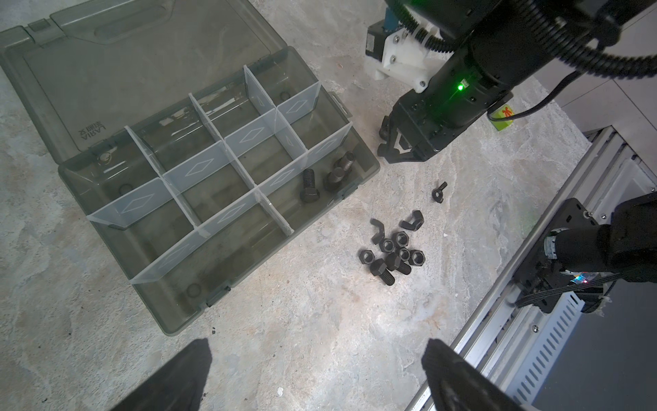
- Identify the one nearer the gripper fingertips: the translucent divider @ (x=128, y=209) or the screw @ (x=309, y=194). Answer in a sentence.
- Closest is the screw.
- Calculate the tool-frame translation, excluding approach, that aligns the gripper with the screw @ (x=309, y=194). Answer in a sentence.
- It's 13 mm left and 24 mm down in the gripper's frame.
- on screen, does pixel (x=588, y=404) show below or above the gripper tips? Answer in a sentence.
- In the image, pixel (x=588, y=404) is below the gripper tips.
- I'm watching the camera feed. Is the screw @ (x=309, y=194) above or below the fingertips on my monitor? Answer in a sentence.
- In the photo, the screw @ (x=309, y=194) is above the fingertips.
